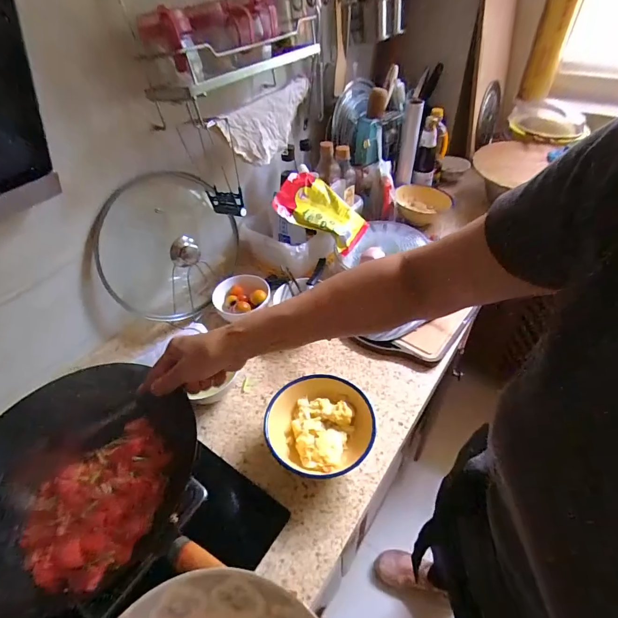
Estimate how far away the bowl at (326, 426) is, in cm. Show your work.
Edge pixels: (263, 426), (376, 426)
Physical span ≈ 18.8 cm
Span in the image = 376 - 263 = 113 px
Focal length ≈ 370 px
Depth = focal length * physical span / span in the image = 370 * 18.8 / 113 = 61.6 cm
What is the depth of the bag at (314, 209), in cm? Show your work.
Edge pixels: (281, 184), (361, 237)
Physical span ≈ 23.1 cm
Span in the image = sqrt((361 - 281)^2 + (237 - 184)^2) = 96 px
Depth = focal length * physical span / span in the image = 370 * 23.1 / 96 = 89.0 cm
